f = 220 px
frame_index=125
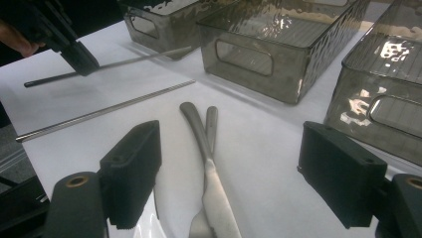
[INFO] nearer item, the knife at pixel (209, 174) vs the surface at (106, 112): knife at pixel (209, 174)
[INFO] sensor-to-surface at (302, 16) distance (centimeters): 43.3
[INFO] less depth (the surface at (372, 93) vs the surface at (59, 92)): surface at (372, 93)
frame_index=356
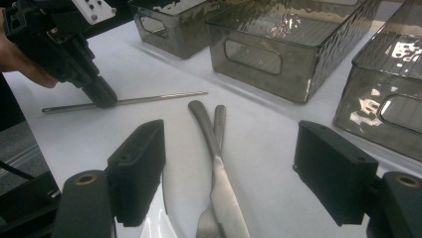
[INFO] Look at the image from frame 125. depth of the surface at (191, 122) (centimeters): 25.8
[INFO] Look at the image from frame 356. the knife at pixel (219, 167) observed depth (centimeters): 20.2
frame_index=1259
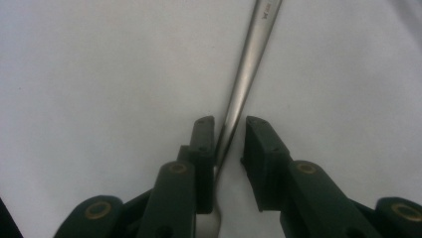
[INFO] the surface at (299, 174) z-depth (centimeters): 6.5
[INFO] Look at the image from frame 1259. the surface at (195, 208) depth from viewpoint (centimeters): 6.0
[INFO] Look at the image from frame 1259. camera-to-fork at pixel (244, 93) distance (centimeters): 11.2
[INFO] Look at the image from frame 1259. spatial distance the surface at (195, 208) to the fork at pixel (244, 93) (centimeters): 6.8
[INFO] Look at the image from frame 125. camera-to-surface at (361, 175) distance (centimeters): 6.7
